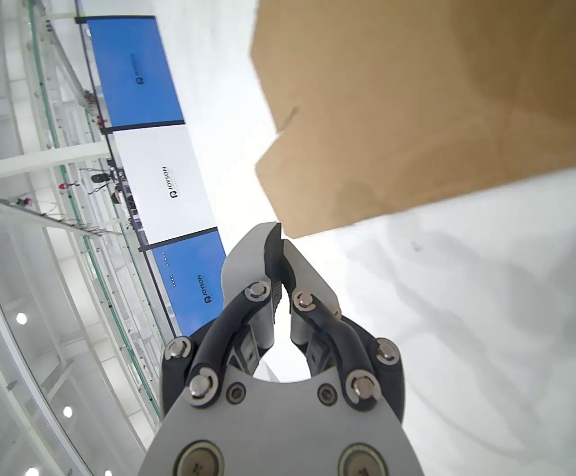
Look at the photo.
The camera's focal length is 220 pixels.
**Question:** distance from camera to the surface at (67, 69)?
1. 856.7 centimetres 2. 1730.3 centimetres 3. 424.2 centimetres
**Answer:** 3.

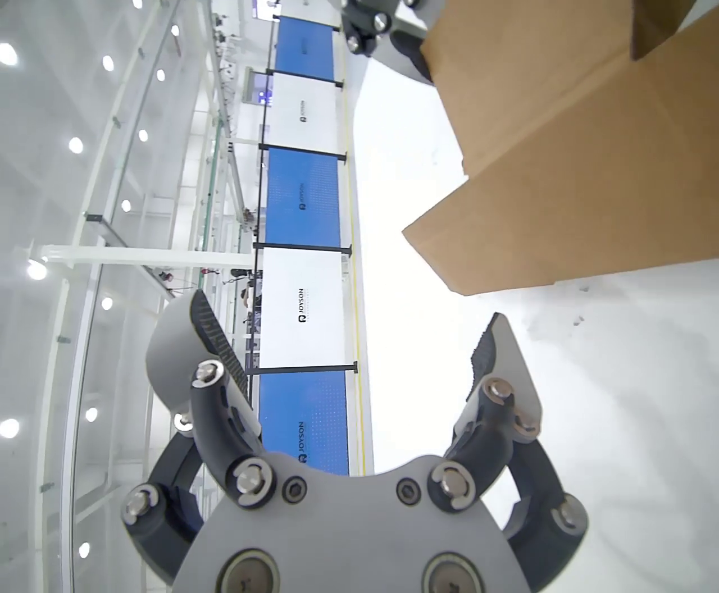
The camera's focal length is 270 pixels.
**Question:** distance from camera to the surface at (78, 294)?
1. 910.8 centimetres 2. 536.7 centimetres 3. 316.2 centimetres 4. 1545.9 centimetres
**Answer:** 3.

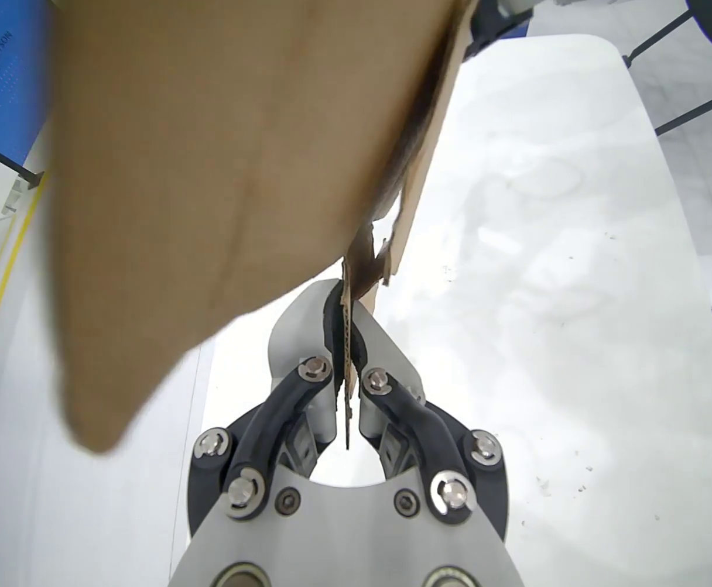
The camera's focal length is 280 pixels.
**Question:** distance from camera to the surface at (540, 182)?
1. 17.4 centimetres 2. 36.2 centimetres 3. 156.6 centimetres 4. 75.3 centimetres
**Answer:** 2.

